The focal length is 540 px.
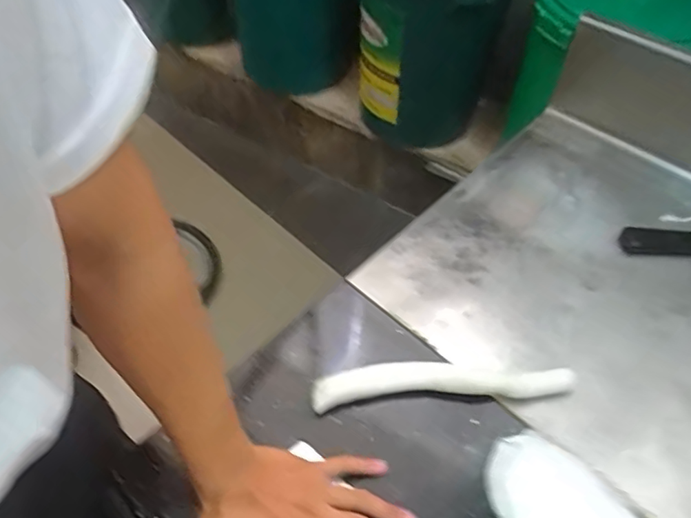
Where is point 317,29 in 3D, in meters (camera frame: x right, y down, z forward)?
(-0.081, -0.674, 1.601)

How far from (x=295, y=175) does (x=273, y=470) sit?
169.7 cm

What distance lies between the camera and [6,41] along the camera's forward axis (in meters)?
0.198

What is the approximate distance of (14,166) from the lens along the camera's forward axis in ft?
0.707

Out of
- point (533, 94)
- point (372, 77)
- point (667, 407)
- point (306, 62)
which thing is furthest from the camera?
point (306, 62)

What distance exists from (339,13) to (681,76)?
0.980m

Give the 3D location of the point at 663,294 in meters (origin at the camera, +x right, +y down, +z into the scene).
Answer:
(0.398, 0.044, 0.679)

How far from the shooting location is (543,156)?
0.850 m

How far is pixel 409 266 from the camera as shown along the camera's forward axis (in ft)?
2.220

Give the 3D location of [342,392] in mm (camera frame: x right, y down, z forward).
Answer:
(-3, 129, 528)

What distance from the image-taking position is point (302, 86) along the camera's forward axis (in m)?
1.768

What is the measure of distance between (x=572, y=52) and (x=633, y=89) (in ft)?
0.382

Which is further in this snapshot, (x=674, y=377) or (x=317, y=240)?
(x=317, y=240)

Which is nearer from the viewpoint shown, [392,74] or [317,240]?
[392,74]

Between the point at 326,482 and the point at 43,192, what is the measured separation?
0.339m

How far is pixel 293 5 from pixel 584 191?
1.161 metres

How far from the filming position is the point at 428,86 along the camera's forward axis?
1.499 m

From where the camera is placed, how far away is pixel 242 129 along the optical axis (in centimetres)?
204.6

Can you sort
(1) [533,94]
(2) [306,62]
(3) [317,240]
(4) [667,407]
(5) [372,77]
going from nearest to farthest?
(4) [667,407]
(1) [533,94]
(5) [372,77]
(2) [306,62]
(3) [317,240]

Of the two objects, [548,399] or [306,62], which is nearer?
[548,399]

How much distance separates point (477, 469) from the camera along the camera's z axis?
503mm

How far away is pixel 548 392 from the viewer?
0.565 metres

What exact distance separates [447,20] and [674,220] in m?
0.778
